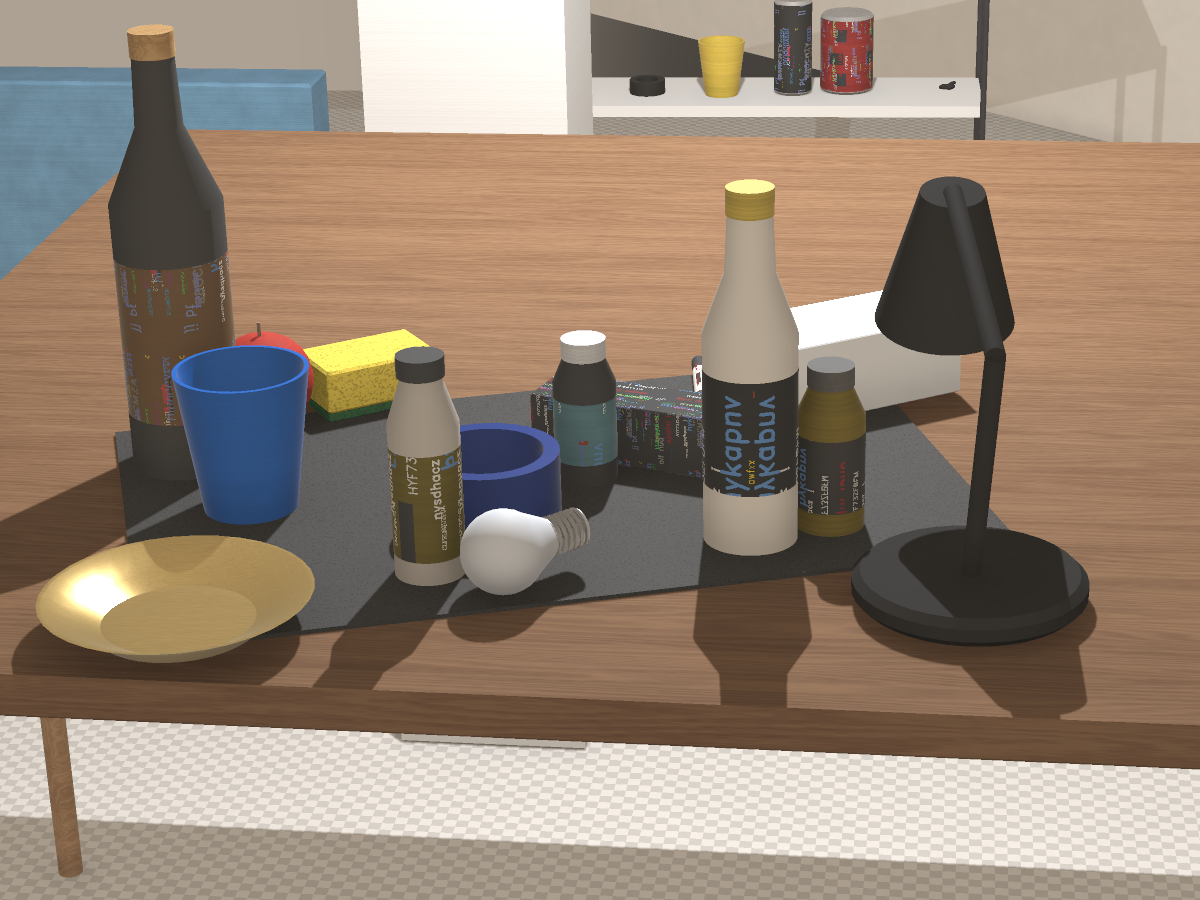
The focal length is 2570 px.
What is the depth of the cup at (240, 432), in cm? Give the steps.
Real span ≈ 12.2 cm
Edges: (240, 346), (240, 524)
Span in the image = 524 - 346 = 178 px
Depth = focal length * real span / span in the image = 2570 * 12.2 / 178 = 176.1 cm
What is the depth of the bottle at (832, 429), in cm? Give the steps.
Real span ≈ 11.5 cm
Edges: (832, 356), (832, 536)
Span in the image = 536 - 356 = 180 px
Depth = focal length * real span / span in the image = 2570 * 11.5 / 180 = 164.2 cm
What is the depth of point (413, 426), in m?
1.544
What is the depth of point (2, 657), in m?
1.512
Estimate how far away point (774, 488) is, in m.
1.598
